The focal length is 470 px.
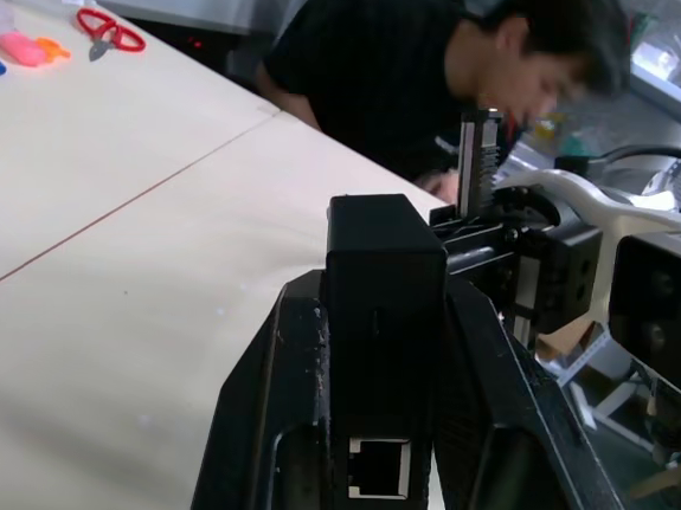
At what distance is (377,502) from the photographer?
91mm

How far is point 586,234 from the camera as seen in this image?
15.6cm

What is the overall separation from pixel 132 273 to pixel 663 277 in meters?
0.257

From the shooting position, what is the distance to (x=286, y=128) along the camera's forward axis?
0.746 meters

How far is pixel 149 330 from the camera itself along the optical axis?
24.5cm

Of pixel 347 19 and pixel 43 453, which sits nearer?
pixel 43 453

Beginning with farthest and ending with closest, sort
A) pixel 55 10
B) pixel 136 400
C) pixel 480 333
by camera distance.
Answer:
pixel 55 10, pixel 136 400, pixel 480 333

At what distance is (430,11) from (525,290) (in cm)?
81.3

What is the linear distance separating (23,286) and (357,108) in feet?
2.349

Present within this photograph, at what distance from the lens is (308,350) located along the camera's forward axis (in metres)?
0.067

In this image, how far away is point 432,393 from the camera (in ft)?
0.274

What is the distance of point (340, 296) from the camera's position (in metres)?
0.078

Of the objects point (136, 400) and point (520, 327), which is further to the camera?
point (136, 400)

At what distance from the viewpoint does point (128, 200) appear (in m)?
0.329

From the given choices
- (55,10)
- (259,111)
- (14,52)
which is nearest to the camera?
(14,52)

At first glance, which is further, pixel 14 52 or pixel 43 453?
pixel 14 52

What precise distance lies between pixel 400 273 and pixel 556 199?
0.405ft

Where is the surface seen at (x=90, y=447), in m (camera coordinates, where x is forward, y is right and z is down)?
(0.182, -0.099, 0.077)

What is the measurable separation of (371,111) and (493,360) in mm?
840

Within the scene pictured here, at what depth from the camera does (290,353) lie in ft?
0.219

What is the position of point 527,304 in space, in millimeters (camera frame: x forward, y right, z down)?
(155, 62, 16)

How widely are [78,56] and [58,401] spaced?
0.434 meters

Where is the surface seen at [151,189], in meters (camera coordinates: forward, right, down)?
(0.353, -0.146, -0.050)
